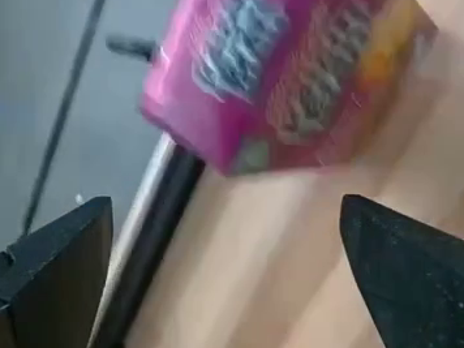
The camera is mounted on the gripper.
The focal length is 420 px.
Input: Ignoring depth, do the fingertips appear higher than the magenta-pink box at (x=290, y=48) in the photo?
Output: No.
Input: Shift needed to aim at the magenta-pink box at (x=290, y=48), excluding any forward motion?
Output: About 0.6 inches right and 1.5 inches up.
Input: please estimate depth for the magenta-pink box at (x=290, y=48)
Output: That's 4.5 inches.
